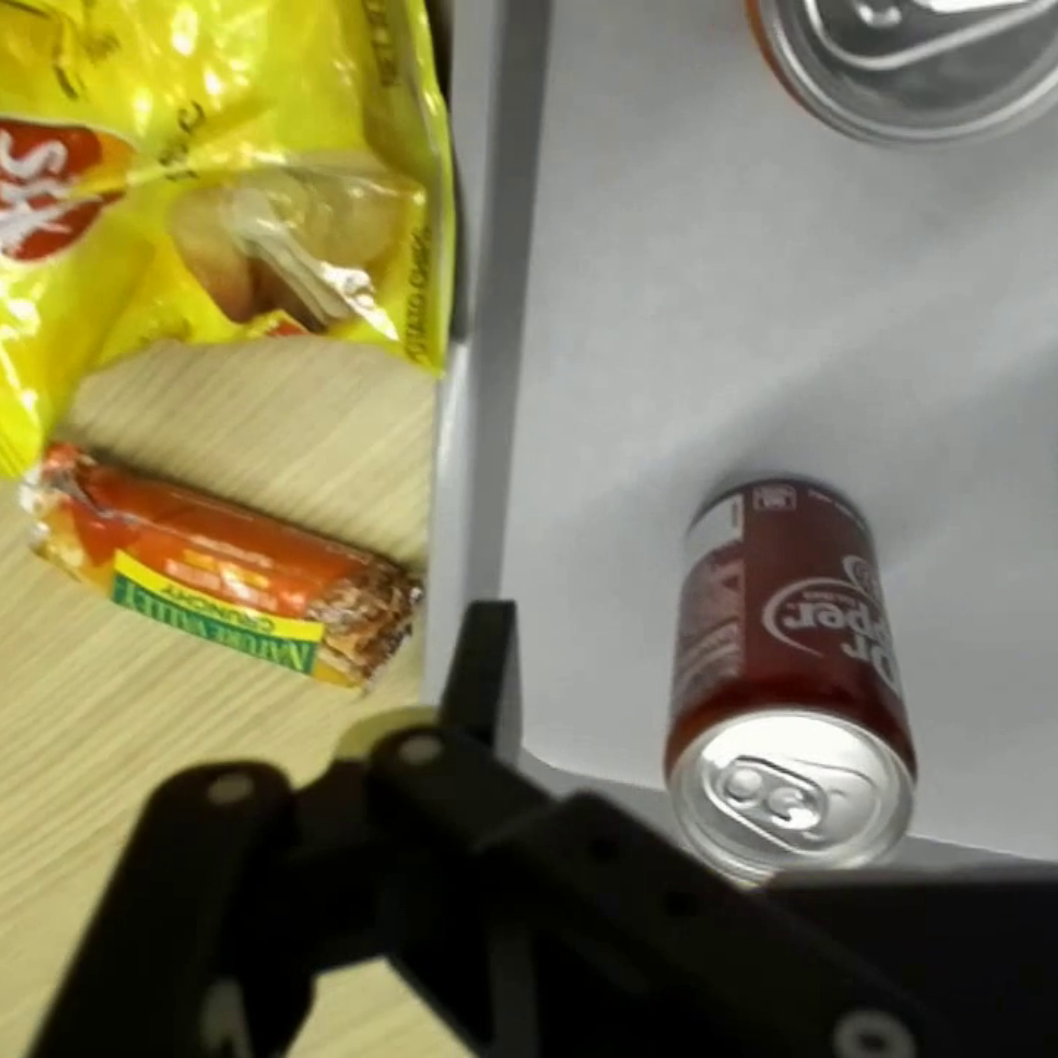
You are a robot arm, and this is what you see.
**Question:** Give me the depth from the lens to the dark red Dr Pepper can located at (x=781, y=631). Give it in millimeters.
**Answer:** 247

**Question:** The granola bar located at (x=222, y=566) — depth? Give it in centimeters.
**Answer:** 32.9

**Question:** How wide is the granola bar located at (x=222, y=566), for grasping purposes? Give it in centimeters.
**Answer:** 4.4

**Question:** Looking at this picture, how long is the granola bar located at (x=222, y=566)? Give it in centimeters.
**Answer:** 12.4

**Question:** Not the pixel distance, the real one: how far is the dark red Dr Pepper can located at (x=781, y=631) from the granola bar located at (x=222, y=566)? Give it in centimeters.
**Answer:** 17.9

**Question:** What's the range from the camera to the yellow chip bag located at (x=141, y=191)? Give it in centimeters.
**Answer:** 25.9

